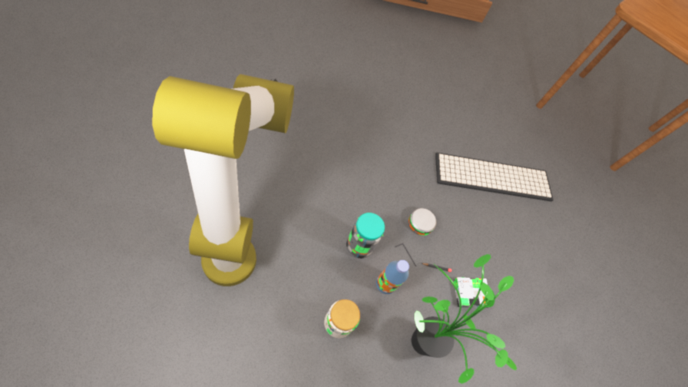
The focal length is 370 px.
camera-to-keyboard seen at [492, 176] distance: 131.8 centimeters.
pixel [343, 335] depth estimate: 92.8 centimeters.
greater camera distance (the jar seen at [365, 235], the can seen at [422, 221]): The can.
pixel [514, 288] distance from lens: 113.3 centimeters.
